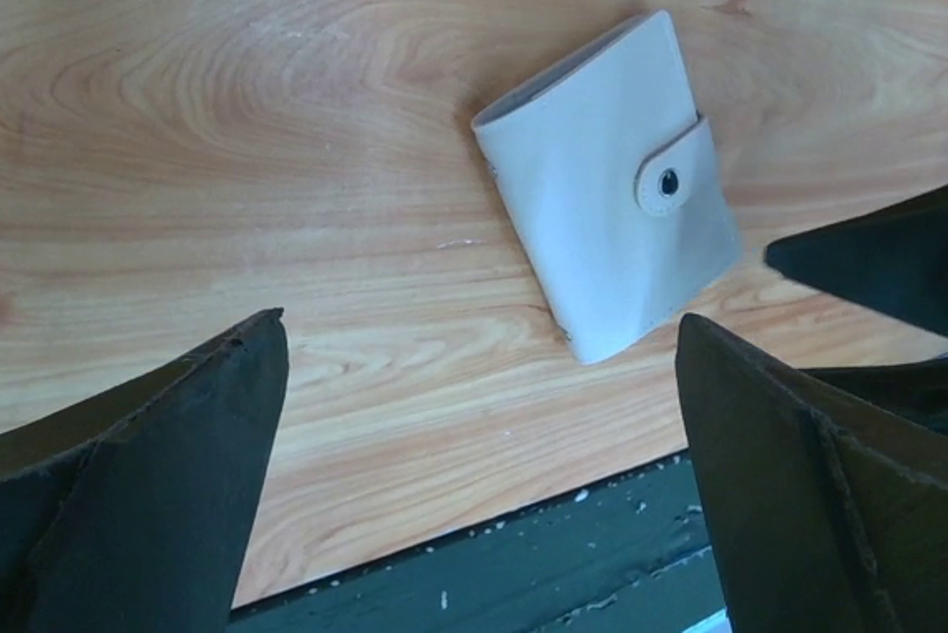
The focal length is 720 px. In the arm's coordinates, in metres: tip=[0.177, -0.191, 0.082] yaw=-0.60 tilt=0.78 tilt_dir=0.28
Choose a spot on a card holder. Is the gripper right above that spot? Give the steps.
Card holder: at (598, 135)
Where the gripper would land: (340, 230)
Gap right in the picture: about 0.080 m
Gap up in the picture: about 0.025 m
Picture right, in the arm's axes = (cos(yaw), sin(yaw)) = (cos(-0.60), sin(-0.60)) = (0.825, -0.565)
Picture up, in the arm's axes = (-sin(yaw), cos(yaw)) = (0.565, 0.825)
Move = gap right * picture right + gap up * picture up = 0.080 * (0.825, -0.565) + 0.025 * (0.565, 0.825) = (0.080, -0.025) m
New position = tip + move = (0.177, -0.191) + (0.080, -0.025) = (0.257, -0.216) m
Distance to move = sqrt(0.080^2 + (-0.025)^2) = 0.084 m
Lined up (within 0.02 m)? 0.084 >= 0.02, so no
